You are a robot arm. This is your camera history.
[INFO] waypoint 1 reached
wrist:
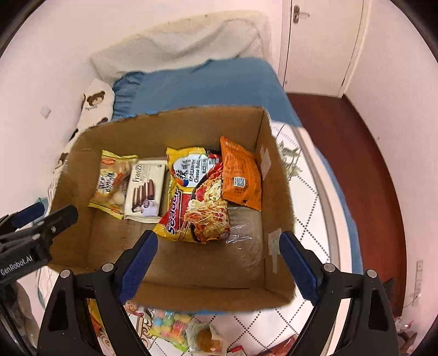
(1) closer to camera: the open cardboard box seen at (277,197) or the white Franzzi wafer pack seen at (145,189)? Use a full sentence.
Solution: Weighing the open cardboard box seen at (277,197) against the white Franzzi wafer pack seen at (145,189) for camera distance, the nearer is the open cardboard box.
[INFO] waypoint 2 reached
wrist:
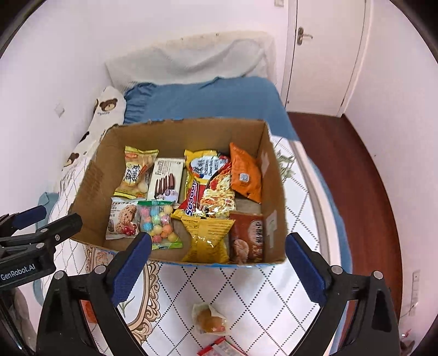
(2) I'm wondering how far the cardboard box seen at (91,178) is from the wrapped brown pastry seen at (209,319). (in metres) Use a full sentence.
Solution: The vector from the wrapped brown pastry seen at (209,319) to the cardboard box seen at (91,178) has a length of 0.323 meters.
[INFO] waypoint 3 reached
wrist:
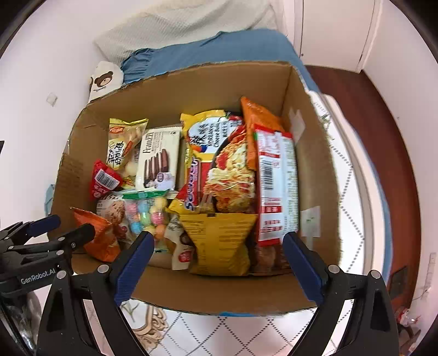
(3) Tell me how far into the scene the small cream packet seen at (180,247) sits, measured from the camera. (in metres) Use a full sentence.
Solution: The distance from the camera to the small cream packet seen at (180,247) is 0.167 meters.
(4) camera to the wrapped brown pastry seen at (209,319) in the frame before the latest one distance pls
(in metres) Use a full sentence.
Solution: From the lens, the wrapped brown pastry seen at (209,319) in the frame before the latest one is about 0.210 meters away.
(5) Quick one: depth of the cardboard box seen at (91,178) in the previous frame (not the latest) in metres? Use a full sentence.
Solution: The z-distance from the camera to the cardboard box seen at (91,178) in the previous frame (not the latest) is 0.255 meters.
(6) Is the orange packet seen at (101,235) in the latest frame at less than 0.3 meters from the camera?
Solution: Yes.
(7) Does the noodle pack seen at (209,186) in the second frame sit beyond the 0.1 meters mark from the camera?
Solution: Yes.
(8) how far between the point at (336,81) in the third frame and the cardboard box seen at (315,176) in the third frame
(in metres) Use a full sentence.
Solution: The distance from the point at (336,81) in the third frame to the cardboard box seen at (315,176) in the third frame is 1.649 meters.
